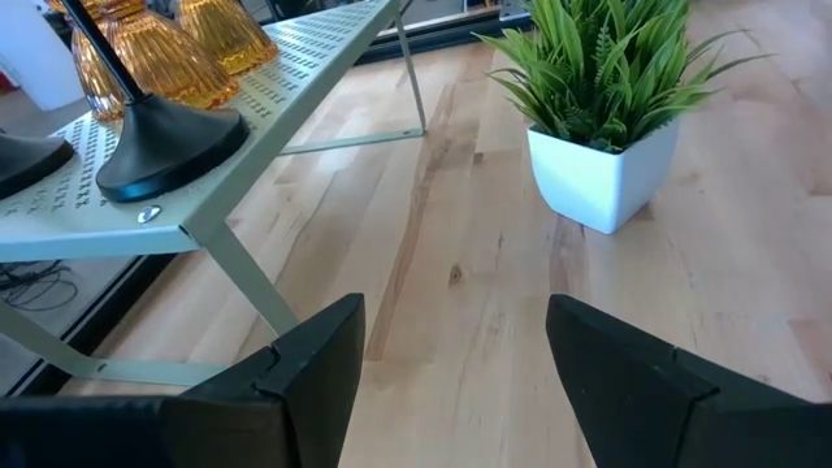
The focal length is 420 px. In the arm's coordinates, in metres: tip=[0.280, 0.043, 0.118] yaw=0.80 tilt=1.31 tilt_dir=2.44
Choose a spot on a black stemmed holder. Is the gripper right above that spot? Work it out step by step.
Black stemmed holder: at (180, 138)
Going straight down, the gripper lands: below the picture
Gap right in the picture ≈ -0.106 m
Gap up in the picture ≈ 0.087 m
Picture right, in the arm's axes = (cos(yaw), sin(yaw)) = (cos(0.80), sin(0.80)) = (0.697, 0.717)
Picture up, in the arm's axes = (-sin(yaw), cos(yaw)) = (-0.717, 0.697)
Move = gap right × picture right + gap up × picture up = -0.106 × (0.697, 0.717) + 0.087 × (-0.717, 0.697) = (-0.136, -0.015) m
Target = tip + move = (0.280, 0.043) + (-0.136, -0.015) = (0.144, 0.028) m
Length of the move = √((-0.136)² + (-0.015)²) = 0.137 m
Lined up (within 0.02 m)? 0.137 ≥ 0.02, so no
